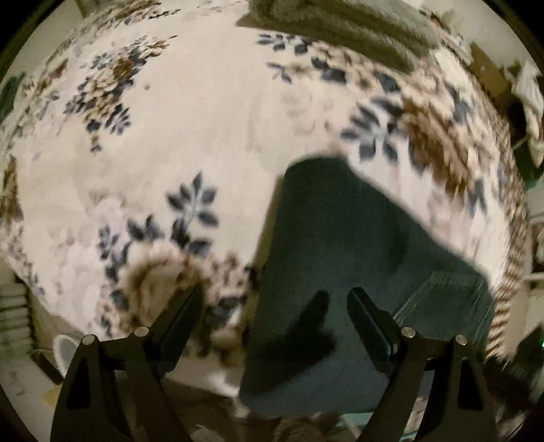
Query: Tell me the distance from the viewpoint to the surface at 296,192. I need it in mm. Roughly is fine.
Result: Its depth is about 149 mm.
Query: Quick one: depth of the surface at 234,208? I need it in mm. Roughly is fine.
Result: Depth: 174 mm.
Query: How far apart, point to point, are the surface at 267,84 and the surface at 234,208? I need it in mm. Roughly is fine.
Result: That's roughly 136 mm.
Query: Along the viewing direction, how far away is the surface at 267,84? I need it in mm. Roughly is fine.
Result: The depth is 179 mm.
Query: Give an estimate of the distance between the surface at 232,107 and the surface at 206,99. I need it in mm. Roughly is fine.
Result: Best guess: 30 mm.
Query: Depth of the surface at 308,64 from the viewer? I need it in mm. Roughly is fine.
Result: The camera is 185 mm from the surface at 308,64.
